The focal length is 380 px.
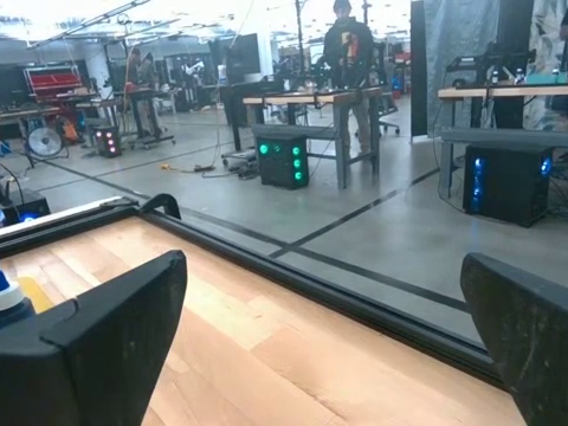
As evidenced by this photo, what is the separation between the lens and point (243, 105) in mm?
3733

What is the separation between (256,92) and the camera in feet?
11.595

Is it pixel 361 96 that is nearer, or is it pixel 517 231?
pixel 517 231

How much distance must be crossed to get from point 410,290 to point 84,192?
10.424 ft

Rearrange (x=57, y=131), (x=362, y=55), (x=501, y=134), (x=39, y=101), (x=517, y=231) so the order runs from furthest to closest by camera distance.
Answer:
(x=57, y=131)
(x=39, y=101)
(x=362, y=55)
(x=501, y=134)
(x=517, y=231)

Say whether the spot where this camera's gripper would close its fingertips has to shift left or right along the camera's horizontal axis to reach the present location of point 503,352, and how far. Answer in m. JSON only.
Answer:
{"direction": "right", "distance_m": 0.039}

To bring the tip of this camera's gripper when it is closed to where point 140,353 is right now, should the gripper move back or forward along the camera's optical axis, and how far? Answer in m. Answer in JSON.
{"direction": "back", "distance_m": 0.028}

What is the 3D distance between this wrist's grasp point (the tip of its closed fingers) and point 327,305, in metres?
0.314

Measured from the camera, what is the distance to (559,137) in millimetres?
2285

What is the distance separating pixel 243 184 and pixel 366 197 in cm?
129.1

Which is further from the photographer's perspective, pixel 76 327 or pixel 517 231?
pixel 517 231

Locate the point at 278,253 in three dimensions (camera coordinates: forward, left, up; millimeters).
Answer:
(2334, 31, -248)

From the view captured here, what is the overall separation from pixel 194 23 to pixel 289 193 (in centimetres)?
280.5

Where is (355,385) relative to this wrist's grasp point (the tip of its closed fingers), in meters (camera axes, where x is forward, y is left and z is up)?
(0.197, -0.045, -0.120)

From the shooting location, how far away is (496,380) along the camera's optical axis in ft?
0.947

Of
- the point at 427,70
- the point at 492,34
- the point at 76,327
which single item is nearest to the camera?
the point at 76,327

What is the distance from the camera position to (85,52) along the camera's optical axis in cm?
469.4

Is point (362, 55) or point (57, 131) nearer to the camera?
point (362, 55)

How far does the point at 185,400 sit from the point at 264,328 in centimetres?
10.5

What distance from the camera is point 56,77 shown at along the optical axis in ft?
15.154

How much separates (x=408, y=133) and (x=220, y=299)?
4.977m

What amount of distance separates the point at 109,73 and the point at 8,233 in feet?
15.760

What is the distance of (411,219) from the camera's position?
2617mm

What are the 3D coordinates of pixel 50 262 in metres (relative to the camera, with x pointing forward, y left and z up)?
(0.604, 0.366, -0.077)

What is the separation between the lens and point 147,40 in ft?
15.751

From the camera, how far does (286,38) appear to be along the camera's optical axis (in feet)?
14.028

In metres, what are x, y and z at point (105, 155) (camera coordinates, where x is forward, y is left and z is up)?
(5.092, 2.353, 0.760)
